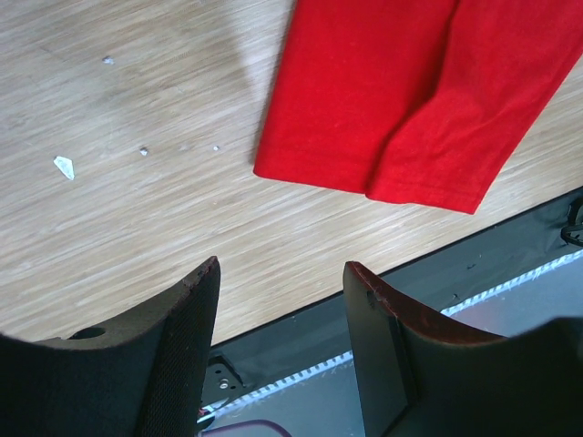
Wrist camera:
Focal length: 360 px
Tell me whether the jaws would still fall short of the small white scrap located at (64,164) once pushed 4 centimeters along their axis. (Y/N)

Y

How far is the red cloth located at (405,100) laterally from where the fingertips are?

8.4 centimeters right

Is the gripper to the left of the small white scrap located at (64,164) in the image? (Y/N)

N

